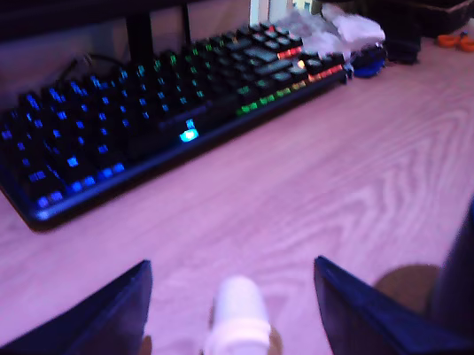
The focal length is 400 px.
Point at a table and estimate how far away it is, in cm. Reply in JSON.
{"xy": [353, 188], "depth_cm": 31.0}
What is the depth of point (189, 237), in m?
0.270
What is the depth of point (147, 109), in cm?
32.8
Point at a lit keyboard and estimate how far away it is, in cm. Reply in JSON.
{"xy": [167, 108], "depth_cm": 33.2}
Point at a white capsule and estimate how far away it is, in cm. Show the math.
Position in the image: (238, 328)
Opposite edges: (209, 326), (269, 335)
Span in the image = sqrt((269 - 209)**2 + (335 - 326)**2) = 61 px
Physical span ~ 2.8 cm
Depth = focal length * physical span / span in the image = 400 * 2.8 / 61 = 18.4 cm
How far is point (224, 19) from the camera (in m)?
0.558
